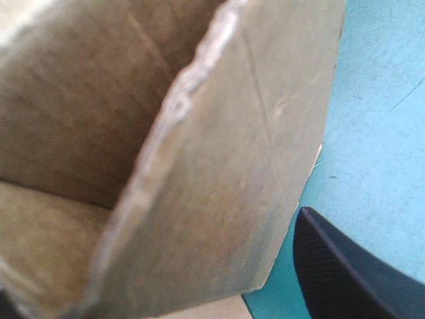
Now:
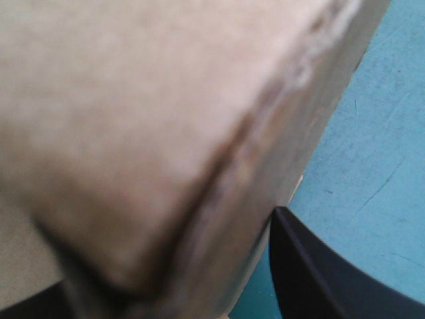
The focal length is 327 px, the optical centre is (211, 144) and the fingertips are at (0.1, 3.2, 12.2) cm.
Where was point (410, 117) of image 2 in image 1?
out of view
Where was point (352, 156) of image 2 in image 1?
[385, 63]
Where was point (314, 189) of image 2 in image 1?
[344, 96]
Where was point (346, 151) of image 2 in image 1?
[379, 58]
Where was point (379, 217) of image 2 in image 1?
[409, 118]
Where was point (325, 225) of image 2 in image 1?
[354, 128]
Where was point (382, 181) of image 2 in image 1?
[415, 83]
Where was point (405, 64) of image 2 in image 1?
out of view
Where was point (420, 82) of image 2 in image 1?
out of view
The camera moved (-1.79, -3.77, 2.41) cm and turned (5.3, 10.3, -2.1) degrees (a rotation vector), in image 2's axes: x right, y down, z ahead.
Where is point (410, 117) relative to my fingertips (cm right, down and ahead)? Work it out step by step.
Same point in image 1: out of view, so can't triangulate
Depth ≈ 22.8 cm
Right of the camera ≈ 13.6 cm
Down from the camera ≈ -1.8 cm
Offset = (right, down, depth) - fingertips = (13.6, -1.8, 22.8) - (0.1, 3.2, 12.2) = (13.5, -5.0, 10.6) cm
Would the fingertips close on that exact spot? no
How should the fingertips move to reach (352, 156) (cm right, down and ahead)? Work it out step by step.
Same point in image 1: (385, 63)
Lens distortion: small
Corrected for the turn = (385, 63) rotated by (-5.3, -10.3, 2.1) degrees = (315, 104)
Shift in y = 104 - 156 = -52 px
Pixels from centre = 104 - 144 = -40 px
Depth = (focal length · move down - pixels from centre · move ahead) / shift = (327 · (-3.77) - (-40) · 2.41) / (-52) = (-1232.79 - (-96.4)) / (-52) = -1136.39 / (-52) = 21.9 cm
Right of the camera = (x - centre x) · depth / focal length = (352 - 211) · 21.9 / 327 = 9.4 cm
Down from the camera = (y - centre y) · depth / focal length = (156 - 144) · 21.9 / 327 = 0.8 cm
Offset = (right, down, depth) - fingertips = (9.4, 0.8, 21.9) - (0.1, 3.2, 12.2) = (9.3, -2.4, 9.7) cm
Would the fingertips close on that exact spot? no
